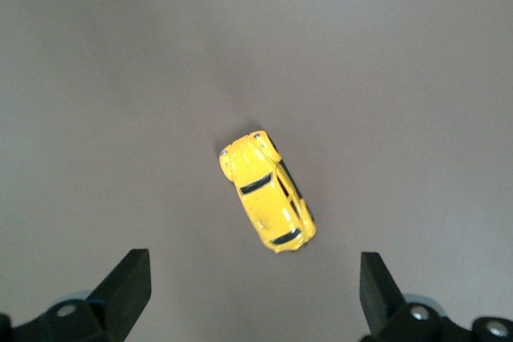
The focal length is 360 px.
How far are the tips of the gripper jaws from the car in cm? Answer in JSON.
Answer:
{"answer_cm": 11.0}
